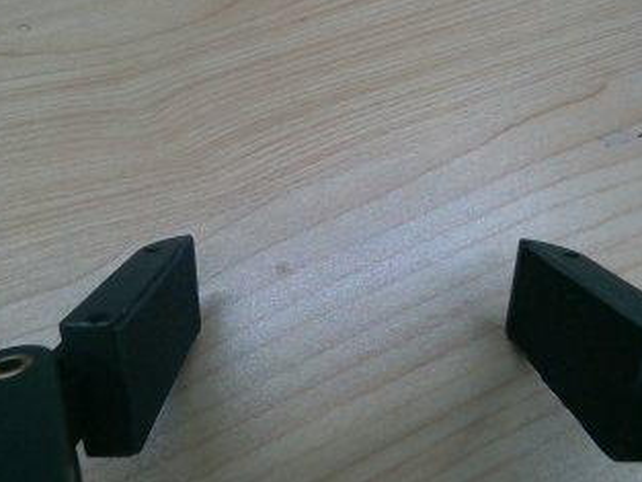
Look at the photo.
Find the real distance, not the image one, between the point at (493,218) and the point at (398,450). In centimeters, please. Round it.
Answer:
7
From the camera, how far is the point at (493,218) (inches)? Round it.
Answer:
5
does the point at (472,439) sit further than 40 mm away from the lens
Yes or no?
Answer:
Yes
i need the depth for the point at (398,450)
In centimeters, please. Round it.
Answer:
9
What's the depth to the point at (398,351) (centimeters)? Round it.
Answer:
10
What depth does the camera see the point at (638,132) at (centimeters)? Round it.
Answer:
14
